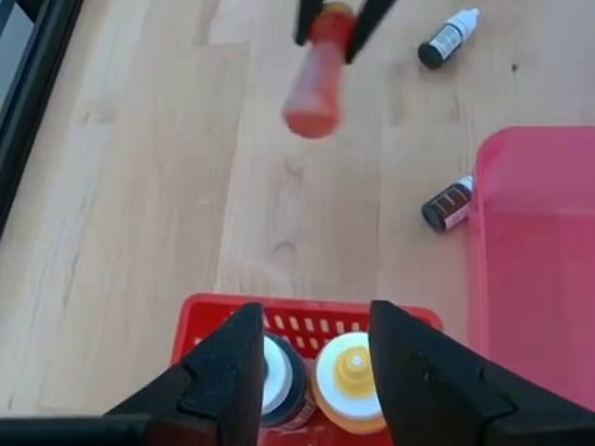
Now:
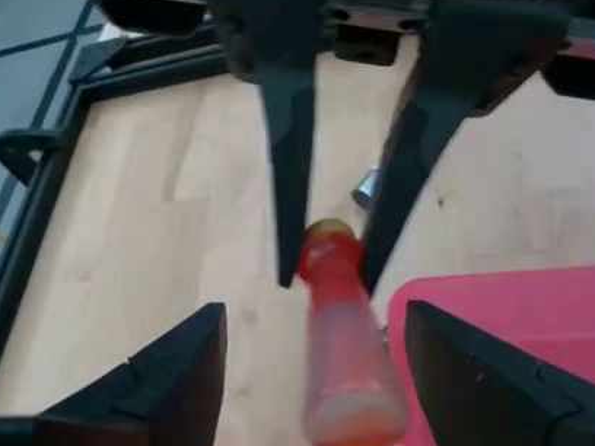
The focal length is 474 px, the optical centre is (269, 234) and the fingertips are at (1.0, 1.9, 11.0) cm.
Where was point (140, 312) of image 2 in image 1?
[170, 155]
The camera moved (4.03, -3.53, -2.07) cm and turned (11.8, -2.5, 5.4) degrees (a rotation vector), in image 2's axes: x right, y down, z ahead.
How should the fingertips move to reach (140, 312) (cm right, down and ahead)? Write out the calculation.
Same point in image 1: (170, 155)
Lens distortion: small
With the camera's turn undone = (170, 155) rotated by (-11.8, 2.5, -5.4) degrees = (190, 262)
Disparity in x = 190 - 140 = 50 px
Pixels from centre = 190 - 269 = -79 px
Depth = (focal length * move right - pixels from centre * move ahead) / disparity = (474 * 4.03 - (-79) * (-2.07)) / 50 = (1910.22 - 163.53) / 50 = 1746.69 / 50 = 34.9 cm
Right of the camera = (x - centre x) * depth / focal length = (140 - 269) * 34.9 / 474 = -9.5 cm
Down from the camera = (y - centre y) * depth / focal length = (312 - 234) * 34.9 / 474 = 5.7 cm
From the fingertips = (right, down, depth) - fingertips = (-9.5, 5.7, 34.9) - (1.0, 1.9, 11.0) = (-10.5, 3.8, 23.9) cm
Is that point where the fingertips would close? no
